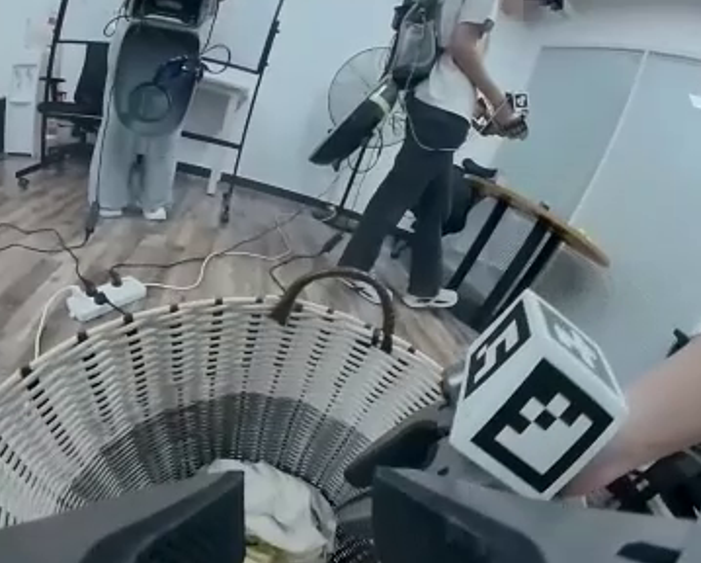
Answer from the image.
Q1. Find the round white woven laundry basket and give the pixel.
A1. (178, 386)

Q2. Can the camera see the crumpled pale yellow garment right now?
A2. Yes

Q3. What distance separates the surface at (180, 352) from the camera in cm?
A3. 24.2 cm

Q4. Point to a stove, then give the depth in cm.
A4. The camera can't see the stove from here.

